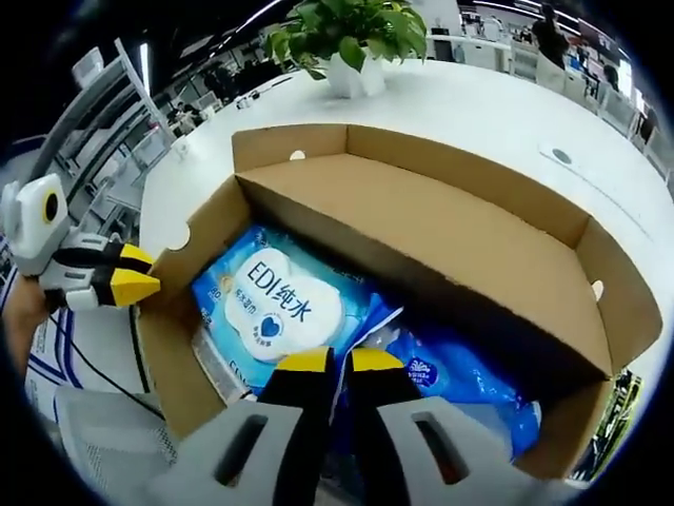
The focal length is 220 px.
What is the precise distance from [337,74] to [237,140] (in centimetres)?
39.2

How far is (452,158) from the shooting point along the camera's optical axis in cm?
18.1

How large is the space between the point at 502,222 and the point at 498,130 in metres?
0.249

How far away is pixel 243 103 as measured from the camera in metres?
0.770

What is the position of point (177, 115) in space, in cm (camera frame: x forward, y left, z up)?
(362.9, 395.5, 329.1)

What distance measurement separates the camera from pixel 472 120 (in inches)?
11.04

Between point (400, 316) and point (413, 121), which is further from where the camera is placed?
point (413, 121)

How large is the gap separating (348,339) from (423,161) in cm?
18.4

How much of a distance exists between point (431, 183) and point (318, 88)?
2.125 ft

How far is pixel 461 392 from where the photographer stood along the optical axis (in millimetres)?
76

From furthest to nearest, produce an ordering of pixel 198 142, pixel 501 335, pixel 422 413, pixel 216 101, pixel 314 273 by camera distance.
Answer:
pixel 216 101
pixel 198 142
pixel 314 273
pixel 501 335
pixel 422 413

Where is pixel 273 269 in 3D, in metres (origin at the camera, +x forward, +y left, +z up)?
(0.169, 0.051, -0.016)

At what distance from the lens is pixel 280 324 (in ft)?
0.446

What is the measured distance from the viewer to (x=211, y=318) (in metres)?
0.167

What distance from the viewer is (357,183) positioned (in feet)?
0.532

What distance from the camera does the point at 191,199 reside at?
39.3 cm

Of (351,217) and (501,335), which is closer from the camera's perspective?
(501,335)
